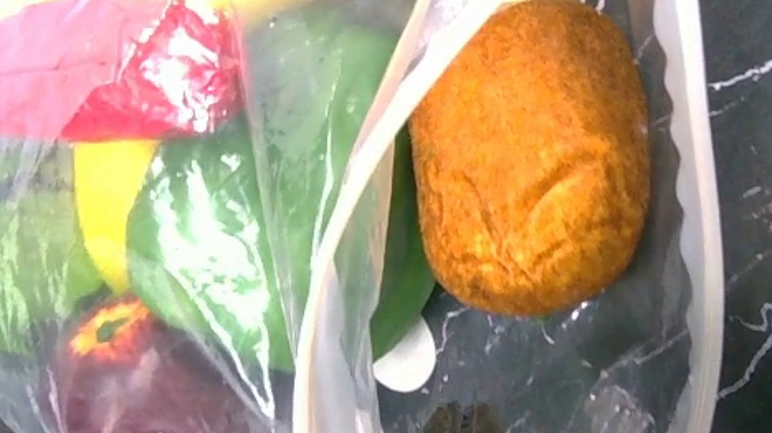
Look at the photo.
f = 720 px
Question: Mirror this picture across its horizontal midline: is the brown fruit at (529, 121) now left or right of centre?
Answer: right

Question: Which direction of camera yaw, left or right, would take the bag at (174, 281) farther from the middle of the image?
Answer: right

